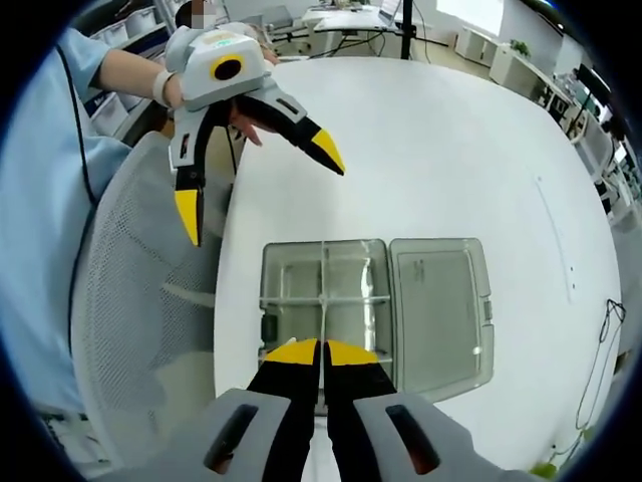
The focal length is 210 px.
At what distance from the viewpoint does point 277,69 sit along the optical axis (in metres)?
0.449

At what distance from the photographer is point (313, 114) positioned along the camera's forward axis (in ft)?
1.089

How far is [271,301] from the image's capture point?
0.192 meters

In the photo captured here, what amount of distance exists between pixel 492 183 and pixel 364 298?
27.9 centimetres

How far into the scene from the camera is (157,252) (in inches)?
8.17

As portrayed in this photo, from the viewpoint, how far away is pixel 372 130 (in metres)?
0.303

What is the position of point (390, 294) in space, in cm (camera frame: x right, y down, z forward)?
(6.1, 4.4, 17.8)

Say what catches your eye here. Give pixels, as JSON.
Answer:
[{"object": "thin clear divider", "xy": [323, 272]}]

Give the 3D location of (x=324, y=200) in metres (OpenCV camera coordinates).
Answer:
(0.003, -0.056, 0.261)

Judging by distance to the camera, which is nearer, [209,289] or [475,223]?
[475,223]

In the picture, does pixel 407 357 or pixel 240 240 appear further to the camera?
pixel 240 240

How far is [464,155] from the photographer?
0.891ft

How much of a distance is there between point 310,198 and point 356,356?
0.700 ft

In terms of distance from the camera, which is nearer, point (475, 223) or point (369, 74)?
point (475, 223)

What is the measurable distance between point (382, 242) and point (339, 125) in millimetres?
237

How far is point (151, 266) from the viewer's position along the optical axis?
0.656 ft

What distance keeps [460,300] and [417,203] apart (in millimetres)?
132

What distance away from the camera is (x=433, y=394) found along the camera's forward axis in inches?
5.62
